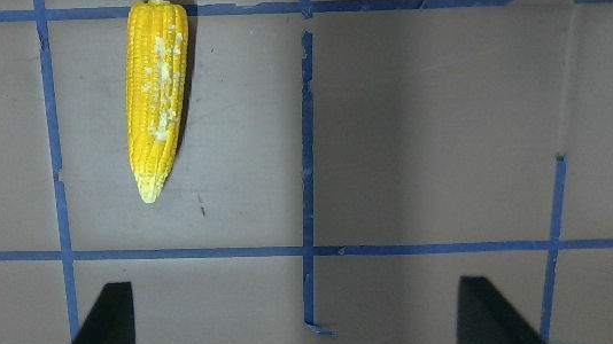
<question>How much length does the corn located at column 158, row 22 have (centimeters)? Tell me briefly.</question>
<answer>Around 17.4 centimeters, longest side.</answer>
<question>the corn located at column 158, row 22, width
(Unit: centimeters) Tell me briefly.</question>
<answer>Just about 4.6 centimeters.</answer>
